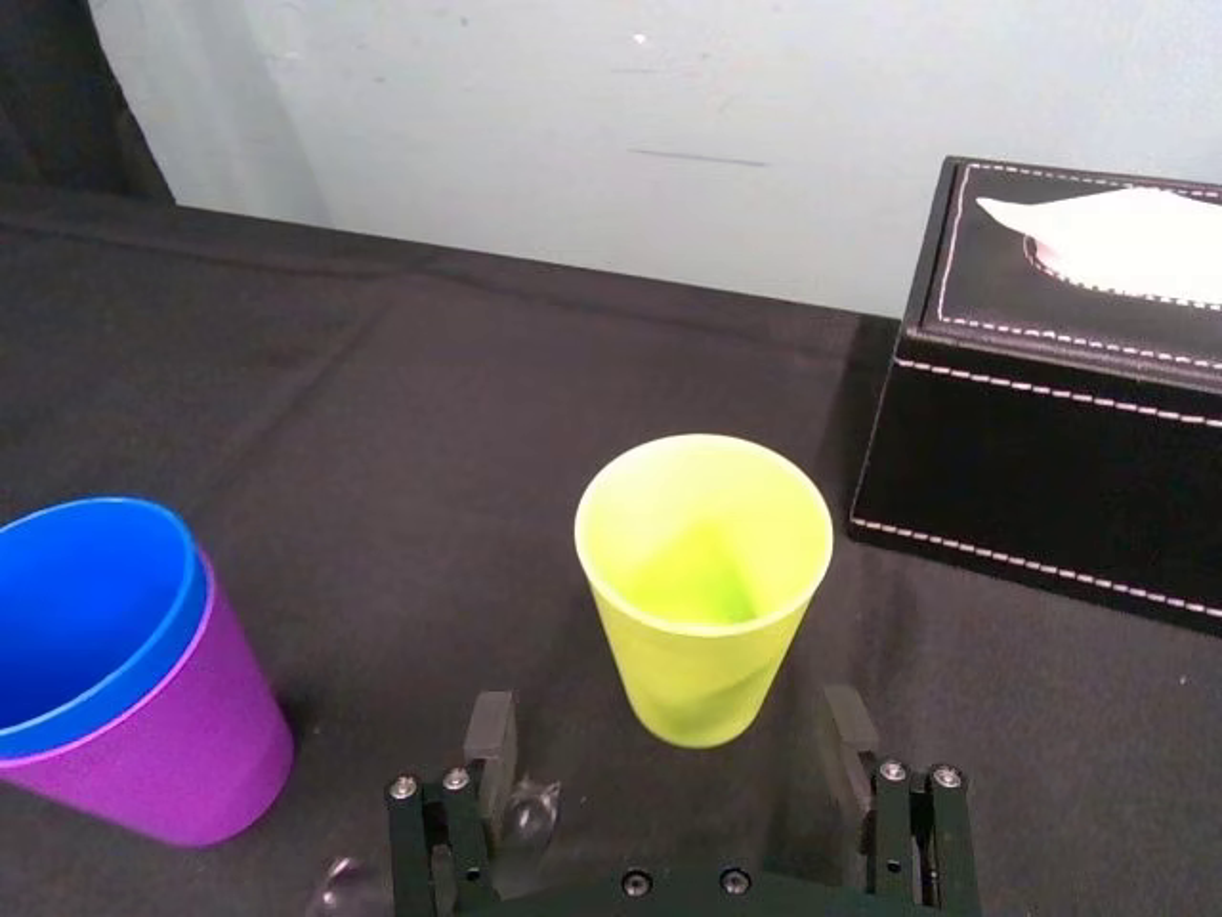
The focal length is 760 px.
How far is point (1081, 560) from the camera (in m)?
0.248
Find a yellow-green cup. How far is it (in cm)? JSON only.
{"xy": [701, 533], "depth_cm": 22.7}
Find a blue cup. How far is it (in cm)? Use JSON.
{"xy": [104, 583], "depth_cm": 20.0}
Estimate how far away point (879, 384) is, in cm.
34.6
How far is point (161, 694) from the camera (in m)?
0.163
